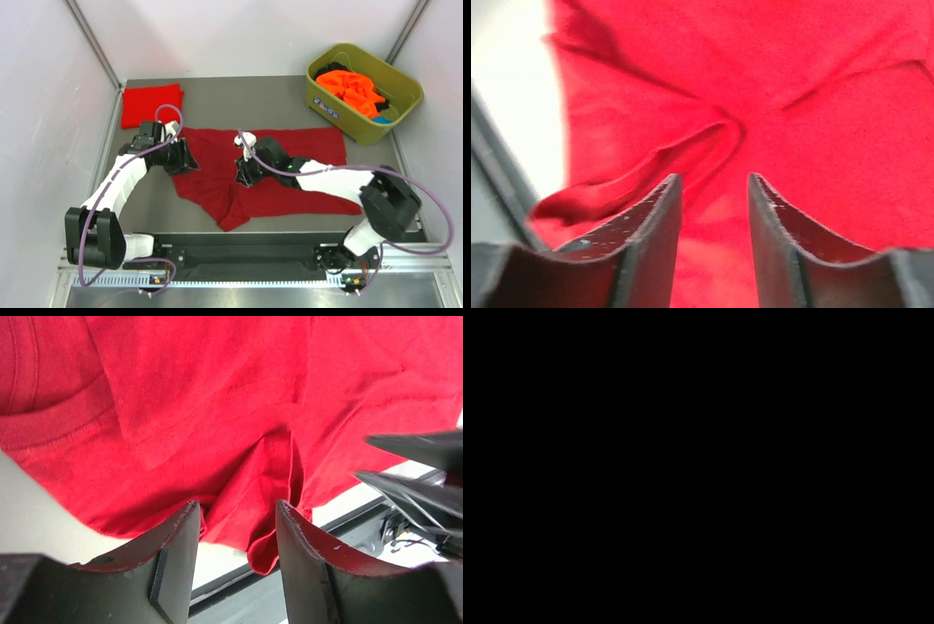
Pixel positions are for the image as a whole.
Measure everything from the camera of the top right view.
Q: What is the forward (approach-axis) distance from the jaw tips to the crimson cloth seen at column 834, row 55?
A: Around 0.089 metres
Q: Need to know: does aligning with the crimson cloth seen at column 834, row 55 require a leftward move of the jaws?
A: No
